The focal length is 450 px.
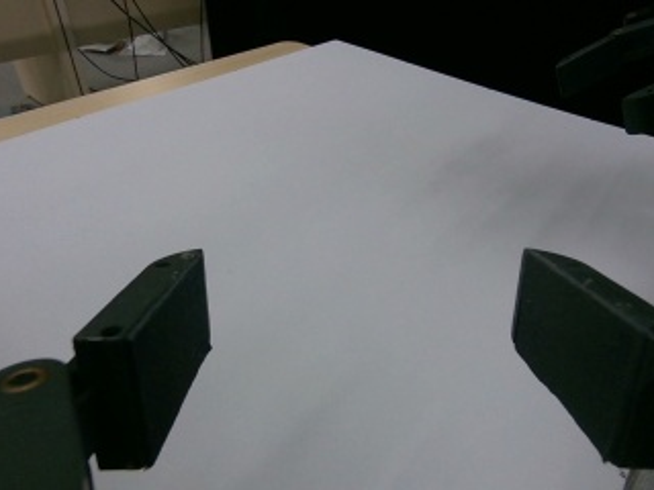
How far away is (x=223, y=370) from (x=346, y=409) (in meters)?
0.067

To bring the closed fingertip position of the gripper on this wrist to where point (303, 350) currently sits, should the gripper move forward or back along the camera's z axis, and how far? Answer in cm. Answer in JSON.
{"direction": "forward", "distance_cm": 13.1}

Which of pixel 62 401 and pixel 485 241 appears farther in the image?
pixel 485 241

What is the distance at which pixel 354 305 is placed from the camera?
27.2 cm

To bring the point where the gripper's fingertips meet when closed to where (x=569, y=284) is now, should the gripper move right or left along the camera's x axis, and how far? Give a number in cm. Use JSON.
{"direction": "right", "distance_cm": 3.6}

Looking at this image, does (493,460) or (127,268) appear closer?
(493,460)

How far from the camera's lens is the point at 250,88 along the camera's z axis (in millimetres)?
509

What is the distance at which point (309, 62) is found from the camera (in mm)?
586

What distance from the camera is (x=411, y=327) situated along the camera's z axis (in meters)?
0.262

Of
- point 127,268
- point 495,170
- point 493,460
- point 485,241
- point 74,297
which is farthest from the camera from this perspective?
point 495,170

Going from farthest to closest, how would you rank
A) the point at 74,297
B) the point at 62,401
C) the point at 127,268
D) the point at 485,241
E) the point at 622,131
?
the point at 622,131, the point at 485,241, the point at 127,268, the point at 74,297, the point at 62,401

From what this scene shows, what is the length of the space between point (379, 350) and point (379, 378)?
0.018 metres

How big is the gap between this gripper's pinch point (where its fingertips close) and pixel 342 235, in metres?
0.208

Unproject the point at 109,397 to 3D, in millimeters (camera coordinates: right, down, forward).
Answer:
(-33, 23, 67)

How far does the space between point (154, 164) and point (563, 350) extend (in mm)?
359

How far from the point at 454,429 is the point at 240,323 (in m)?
0.127

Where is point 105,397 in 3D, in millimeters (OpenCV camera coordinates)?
(-34, 23, 67)

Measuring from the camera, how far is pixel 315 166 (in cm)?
38.9

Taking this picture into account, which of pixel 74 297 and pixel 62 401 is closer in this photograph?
pixel 62 401

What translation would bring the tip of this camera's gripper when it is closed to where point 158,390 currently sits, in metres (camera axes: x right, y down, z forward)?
(-0.038, 0.017, -0.040)

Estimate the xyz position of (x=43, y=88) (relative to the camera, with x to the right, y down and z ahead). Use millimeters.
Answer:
(-1137, -628, 1768)

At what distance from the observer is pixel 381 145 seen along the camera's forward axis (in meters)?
0.426

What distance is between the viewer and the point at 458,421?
8.66 inches

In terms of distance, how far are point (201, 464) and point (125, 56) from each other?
2548 millimetres

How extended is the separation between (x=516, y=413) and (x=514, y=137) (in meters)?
0.315

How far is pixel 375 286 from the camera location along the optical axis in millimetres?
285

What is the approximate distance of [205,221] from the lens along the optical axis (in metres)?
0.322
